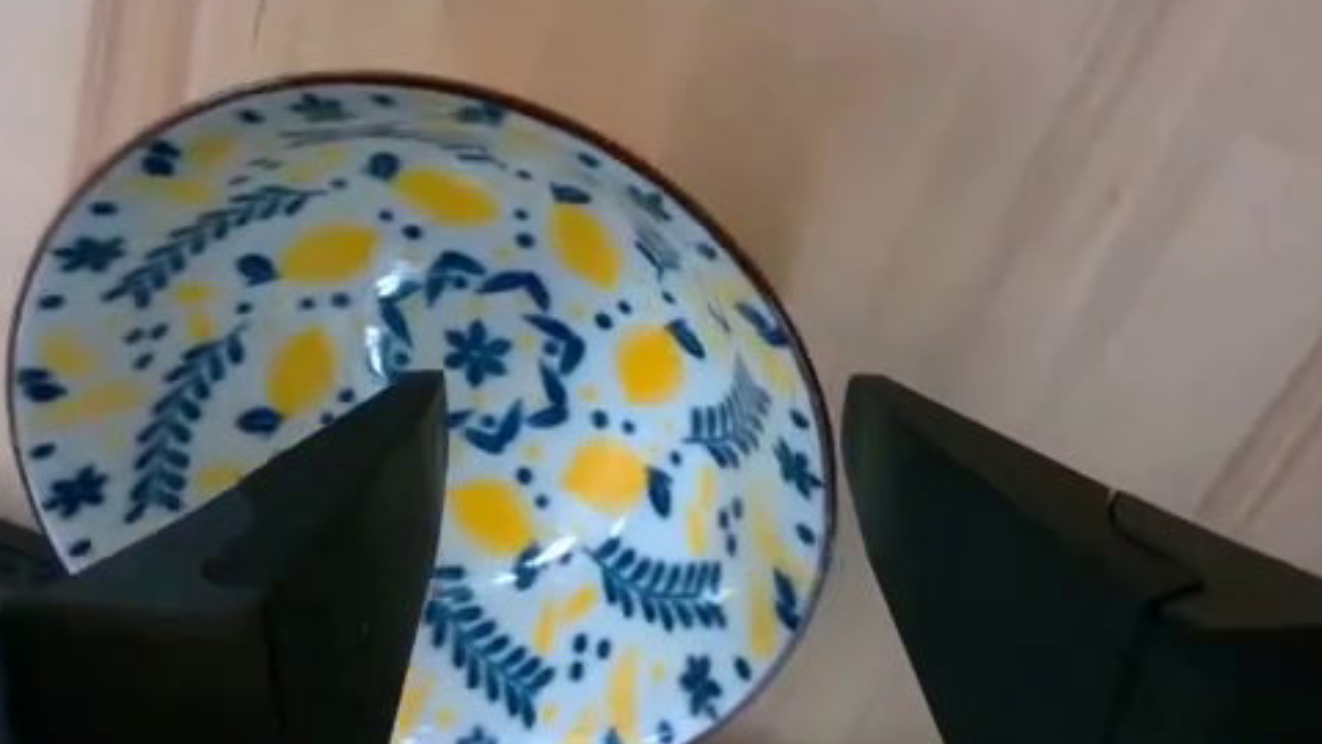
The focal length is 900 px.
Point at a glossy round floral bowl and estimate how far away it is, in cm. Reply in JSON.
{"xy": [351, 230], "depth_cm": 15.6}
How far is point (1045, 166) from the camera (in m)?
0.156
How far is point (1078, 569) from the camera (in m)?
0.066
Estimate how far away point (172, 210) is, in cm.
13.1
